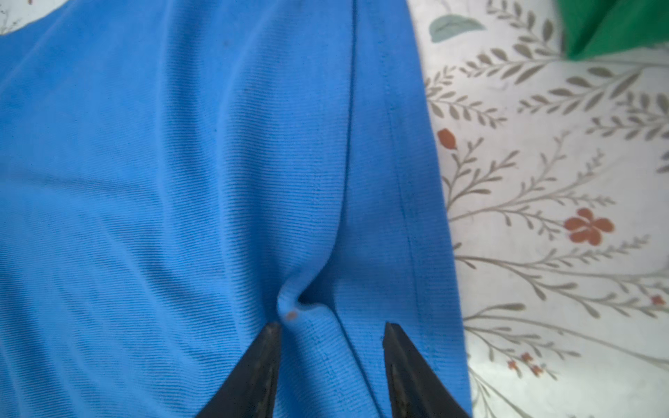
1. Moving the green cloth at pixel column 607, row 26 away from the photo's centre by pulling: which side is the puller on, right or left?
right
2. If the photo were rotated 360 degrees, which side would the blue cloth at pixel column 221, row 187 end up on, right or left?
left
